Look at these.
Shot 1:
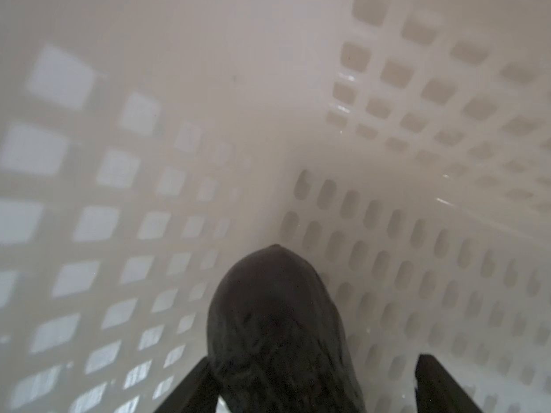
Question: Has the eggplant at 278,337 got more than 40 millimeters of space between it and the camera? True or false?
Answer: True.

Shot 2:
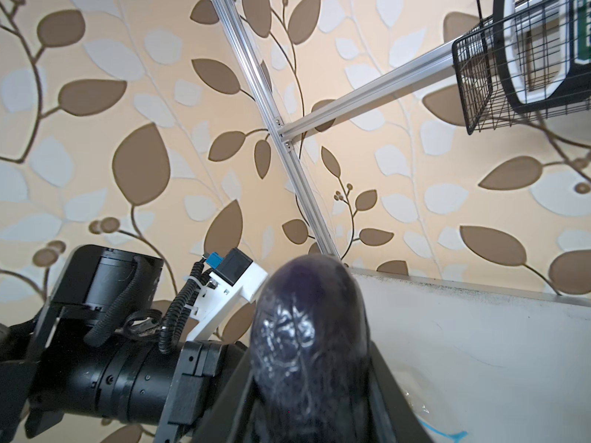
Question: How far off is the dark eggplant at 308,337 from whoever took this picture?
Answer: Estimated at 67 millimeters.

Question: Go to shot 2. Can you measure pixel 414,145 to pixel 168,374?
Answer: About 488 millimeters.

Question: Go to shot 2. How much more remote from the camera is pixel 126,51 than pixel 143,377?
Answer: Around 290 millimeters deeper.

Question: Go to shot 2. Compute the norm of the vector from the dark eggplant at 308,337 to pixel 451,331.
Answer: About 489 millimeters apart.

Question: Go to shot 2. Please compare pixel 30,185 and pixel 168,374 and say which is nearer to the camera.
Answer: Pixel 168,374 is closer to the camera.

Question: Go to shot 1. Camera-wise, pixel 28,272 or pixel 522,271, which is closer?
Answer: Pixel 28,272 is closer to the camera.

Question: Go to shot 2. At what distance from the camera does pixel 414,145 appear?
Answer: That's 464 millimeters.

